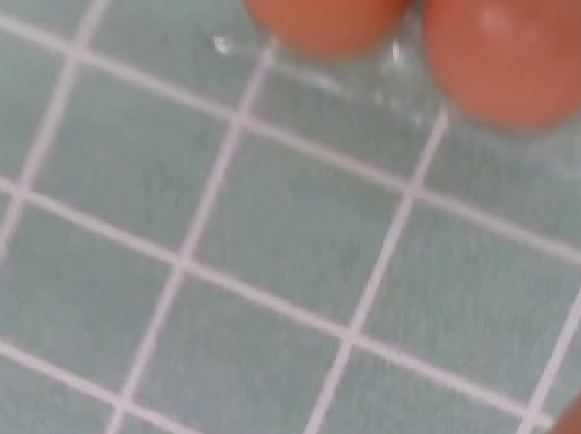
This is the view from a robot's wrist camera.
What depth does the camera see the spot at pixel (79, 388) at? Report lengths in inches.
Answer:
About 12.0 in.
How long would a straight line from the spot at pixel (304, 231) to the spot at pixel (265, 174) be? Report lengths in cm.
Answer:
About 1.8 cm.
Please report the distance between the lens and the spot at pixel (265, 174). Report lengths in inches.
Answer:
About 12.0 in.
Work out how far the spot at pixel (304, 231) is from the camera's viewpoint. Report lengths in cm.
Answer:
About 30.2 cm.
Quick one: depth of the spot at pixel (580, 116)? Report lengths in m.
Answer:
About 0.296 m.
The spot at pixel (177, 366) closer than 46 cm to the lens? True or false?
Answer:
True.
